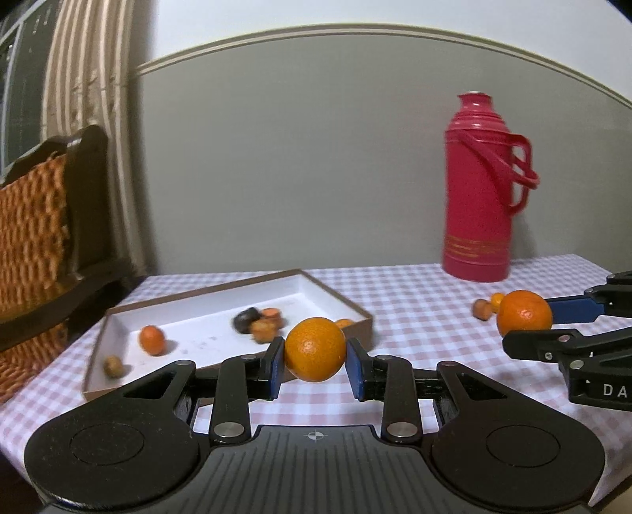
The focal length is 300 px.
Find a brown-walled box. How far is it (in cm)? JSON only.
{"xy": [194, 320], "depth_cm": 42.9}
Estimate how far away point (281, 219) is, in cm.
64.7
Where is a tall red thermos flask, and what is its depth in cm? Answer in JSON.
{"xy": [481, 175], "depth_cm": 44.9}
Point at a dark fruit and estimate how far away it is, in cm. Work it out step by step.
Location: (242, 322)
Endpoints: (237, 331), (254, 307)
Size in the image = sqrt((254 - 237)**2 + (331 - 307)**2) = 29 px
Actual size ~ 4.0 cm
Distance = focal length * actual size / size in the image = 300 * 4.0 / 29 = 41.4 cm
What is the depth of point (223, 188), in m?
0.630
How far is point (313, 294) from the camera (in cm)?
47.1
